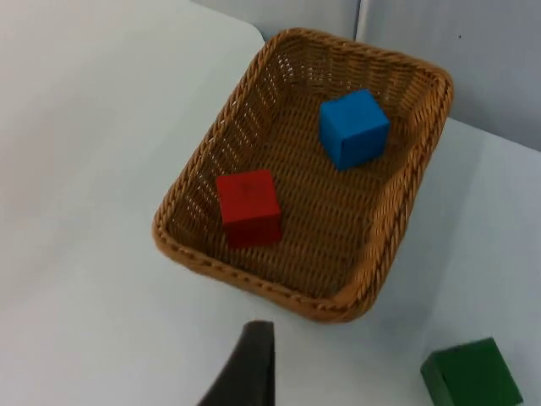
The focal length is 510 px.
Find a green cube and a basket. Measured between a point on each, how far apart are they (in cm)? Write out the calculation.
Green cube: at (469, 375), depth ≈ 37.3 cm
Basket: at (204, 181), depth ≈ 47.0 cm
Difference across the image ≈ 25.1 cm
Depth difference = 47.0 − 37.3 = 9.7 cm
Distance = √(difference across the image² + depth difference²) = √(25.1² + 9.7²) = 26.9 cm
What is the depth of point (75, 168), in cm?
54.3
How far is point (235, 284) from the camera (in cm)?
40.2
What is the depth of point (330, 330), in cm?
44.4
